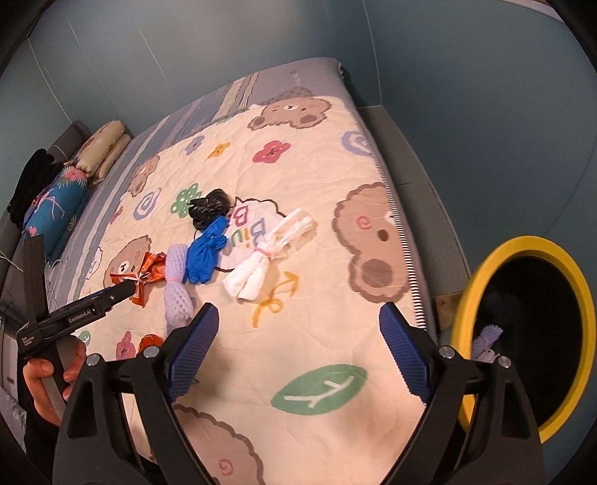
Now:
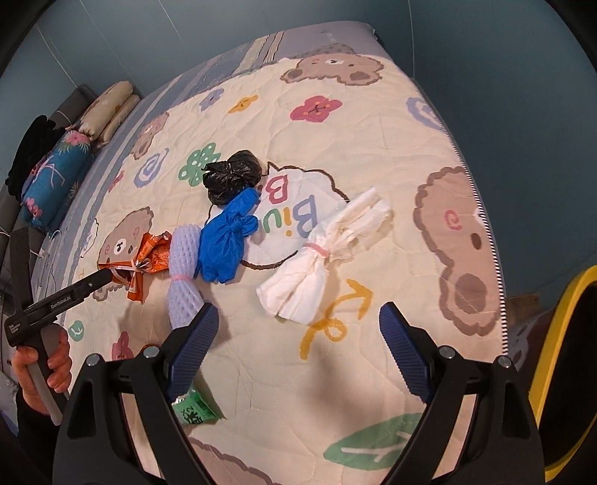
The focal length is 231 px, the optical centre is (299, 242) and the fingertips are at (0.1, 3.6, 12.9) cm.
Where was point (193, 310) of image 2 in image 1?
[185, 303]
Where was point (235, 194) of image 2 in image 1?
[211, 221]
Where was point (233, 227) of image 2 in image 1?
[209, 243]
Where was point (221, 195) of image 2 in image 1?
[202, 222]
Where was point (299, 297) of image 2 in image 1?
[249, 283]
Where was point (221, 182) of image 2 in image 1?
[201, 213]
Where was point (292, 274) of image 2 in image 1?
[244, 268]
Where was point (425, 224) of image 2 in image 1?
[340, 228]
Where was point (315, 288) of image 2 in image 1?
[260, 276]
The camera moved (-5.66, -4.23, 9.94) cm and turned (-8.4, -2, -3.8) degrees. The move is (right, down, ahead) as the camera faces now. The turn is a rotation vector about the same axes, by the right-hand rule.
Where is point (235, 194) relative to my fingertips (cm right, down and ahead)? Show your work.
Match in image 1: (211, 221)
Lens distortion: too large to triangulate
Estimated depth: about 28.6 cm
Right of the camera: about -8.3 cm
Down from the camera: about -6.2 cm
Offset = (right, down, depth) - fingertips = (-8.3, -6.2, 28.6) - (0.1, 3.6, 12.9) = (-8.4, -9.8, 15.7) cm
Between the fingers? no
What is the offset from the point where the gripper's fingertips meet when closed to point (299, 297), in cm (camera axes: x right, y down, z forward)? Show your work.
Match in image 1: (249, 283)
Lens distortion: small
Corrected for the turn = (249, 283) rotated by (8.4, 2, 3.8) degrees = (257, 246)
Parallax in y = 246 - 297 = -51 px
Pixels from centre = 246 - 242 = 4 px
Depth = (focal length * move down - pixels from centre * move ahead) / parallax = (231 * (-4.23) - 4 * 9.94) / (-51) = (-977.13 - 39.76) / (-51) = -1016.89 / (-51) = 19.9 cm
Right of the camera = (x - centre x) * depth / focal length = (299 - 299) * 19.9 / 231 = 0.0 cm
Down from the camera = (y - centre y) * depth / focal length = (297 - 242) * 19.9 / 231 = 4.7 cm
Offset = (right, down, depth) - fingertips = (0.0, 4.7, 19.9) - (0.1, 3.6, 12.9) = (-0.1, 1.1, 7.0) cm
Between the fingers? no
